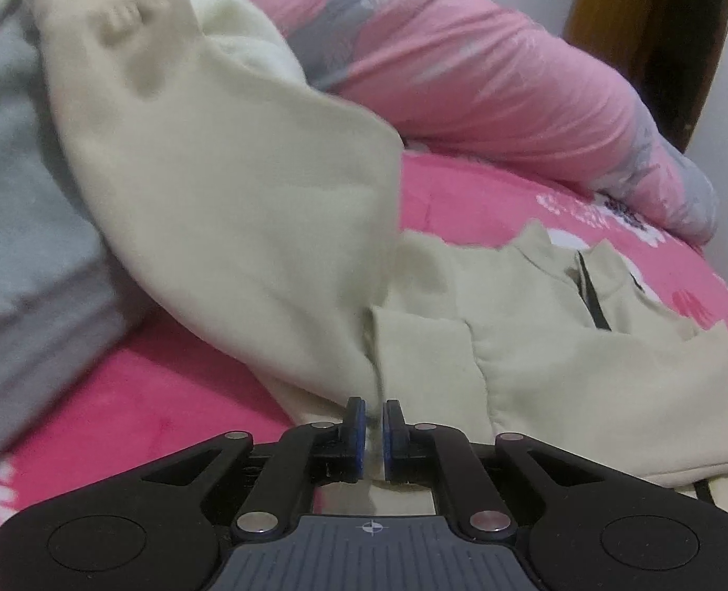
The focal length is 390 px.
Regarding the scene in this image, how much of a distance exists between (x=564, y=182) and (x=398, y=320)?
26.30 inches

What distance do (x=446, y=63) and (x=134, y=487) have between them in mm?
597

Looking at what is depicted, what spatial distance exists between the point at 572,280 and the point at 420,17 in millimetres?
428

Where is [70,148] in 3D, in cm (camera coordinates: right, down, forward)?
(-17.6, -9.0, 17.2)

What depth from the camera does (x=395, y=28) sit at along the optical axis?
1.535ft

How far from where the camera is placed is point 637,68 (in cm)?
182.9

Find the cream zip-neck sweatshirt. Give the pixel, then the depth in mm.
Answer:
(555,349), 272 mm

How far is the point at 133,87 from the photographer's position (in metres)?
0.205

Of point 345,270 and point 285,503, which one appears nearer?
point 285,503

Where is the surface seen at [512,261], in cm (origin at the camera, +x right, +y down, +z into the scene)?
(14.7, -3.5, 36.9)

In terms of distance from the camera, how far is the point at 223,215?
18.8 cm

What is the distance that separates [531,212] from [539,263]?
0.201 meters

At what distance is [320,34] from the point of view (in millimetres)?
459

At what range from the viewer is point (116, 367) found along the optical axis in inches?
7.56

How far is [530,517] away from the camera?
0.065 metres

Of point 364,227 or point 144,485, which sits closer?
point 144,485

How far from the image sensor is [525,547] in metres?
0.051
